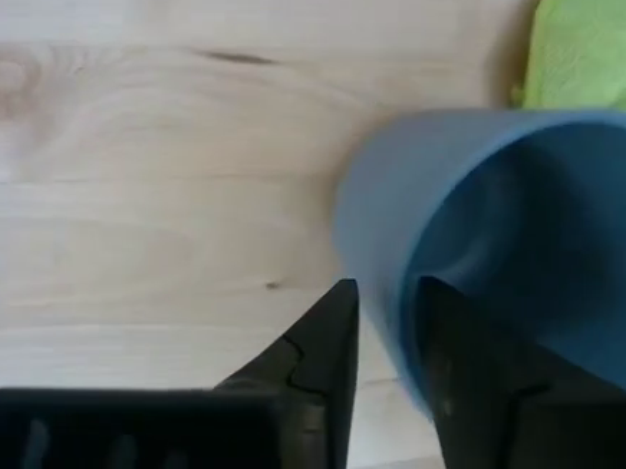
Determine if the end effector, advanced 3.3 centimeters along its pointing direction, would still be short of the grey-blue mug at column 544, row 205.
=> yep
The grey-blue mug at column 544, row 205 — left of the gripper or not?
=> nope
